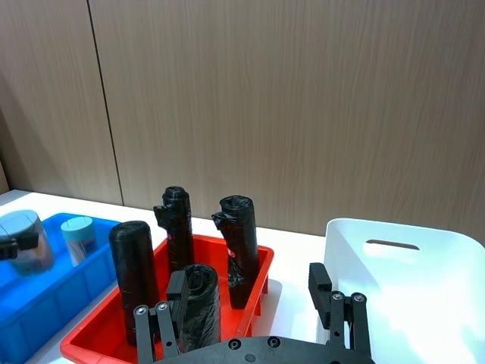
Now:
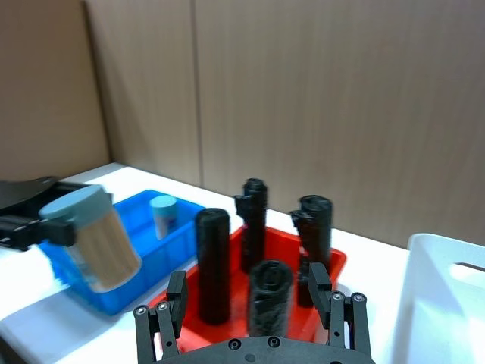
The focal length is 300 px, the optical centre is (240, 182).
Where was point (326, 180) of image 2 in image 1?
[248, 181]
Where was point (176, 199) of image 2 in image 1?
[93, 219]
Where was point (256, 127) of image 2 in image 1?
[173, 135]
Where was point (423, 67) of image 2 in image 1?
[319, 69]
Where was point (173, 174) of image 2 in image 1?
[88, 195]
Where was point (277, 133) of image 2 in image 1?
[195, 140]
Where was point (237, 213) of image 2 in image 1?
[159, 224]
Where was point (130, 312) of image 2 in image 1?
[44, 356]
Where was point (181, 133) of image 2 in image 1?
[93, 149]
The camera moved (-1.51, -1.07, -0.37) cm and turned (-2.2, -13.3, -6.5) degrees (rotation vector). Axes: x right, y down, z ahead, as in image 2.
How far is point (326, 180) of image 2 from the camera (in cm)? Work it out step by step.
Same point in image 1: (248, 181)
Lens distortion: small
With the camera's turn undone = (248, 181) rotated by (2.2, 13.3, 6.5) degrees = (320, 174)
Shift in x = 320 - 326 = -6 px, too small to triangulate
Depth ≈ 61.9 cm
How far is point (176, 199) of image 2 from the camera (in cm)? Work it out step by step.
Same point in image 1: (93, 219)
Lens distortion: small
With the camera's turn undone = (93, 219) rotated by (2.2, 13.3, 6.5) degrees = (170, 193)
Shift in x = 170 - 176 = -6 px, too small to triangulate
Depth ≈ 57.9 cm
